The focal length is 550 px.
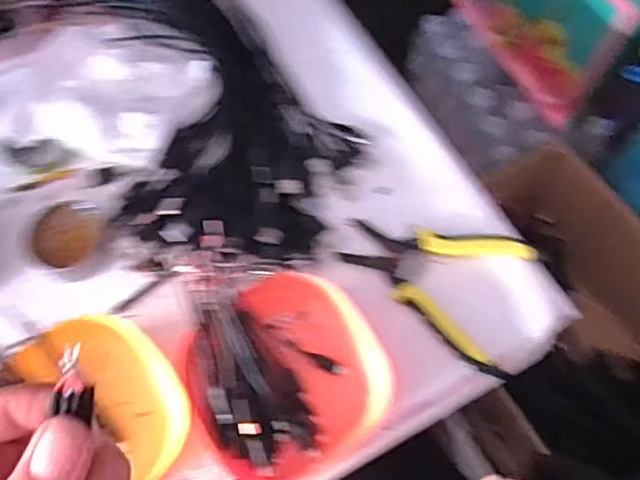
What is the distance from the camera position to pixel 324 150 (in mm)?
508

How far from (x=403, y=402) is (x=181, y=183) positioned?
0.854ft

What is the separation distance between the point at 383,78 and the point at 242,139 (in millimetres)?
152

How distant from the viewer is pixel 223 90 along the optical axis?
21.09 inches

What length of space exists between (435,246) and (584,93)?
1.566ft

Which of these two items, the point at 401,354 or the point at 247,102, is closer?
the point at 401,354

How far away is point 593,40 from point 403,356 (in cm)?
54.9

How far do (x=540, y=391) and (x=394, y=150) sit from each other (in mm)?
498

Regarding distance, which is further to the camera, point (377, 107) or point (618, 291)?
point (618, 291)

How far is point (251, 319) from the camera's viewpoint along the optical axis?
0.416 m

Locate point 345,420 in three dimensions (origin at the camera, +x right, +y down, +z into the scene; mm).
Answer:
(19, 134, 407)

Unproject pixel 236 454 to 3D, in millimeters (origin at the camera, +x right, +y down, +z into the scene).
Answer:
(-57, 147, 379)

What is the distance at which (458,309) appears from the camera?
1.484ft

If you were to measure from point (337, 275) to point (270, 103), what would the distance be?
7.46 inches

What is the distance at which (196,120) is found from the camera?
0.518 m

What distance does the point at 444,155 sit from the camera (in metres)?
0.505

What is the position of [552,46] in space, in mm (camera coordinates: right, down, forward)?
(342, -285, 799)

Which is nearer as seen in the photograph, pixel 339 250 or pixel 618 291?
pixel 339 250

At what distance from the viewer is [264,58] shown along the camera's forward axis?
1.811 feet

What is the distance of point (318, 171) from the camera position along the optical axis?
49.9 centimetres

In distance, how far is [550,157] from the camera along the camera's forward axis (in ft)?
2.379

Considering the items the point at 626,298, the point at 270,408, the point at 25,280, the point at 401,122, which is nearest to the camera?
the point at 270,408

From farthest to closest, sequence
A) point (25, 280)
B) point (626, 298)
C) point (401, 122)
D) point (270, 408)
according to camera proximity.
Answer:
point (626, 298) → point (401, 122) → point (25, 280) → point (270, 408)
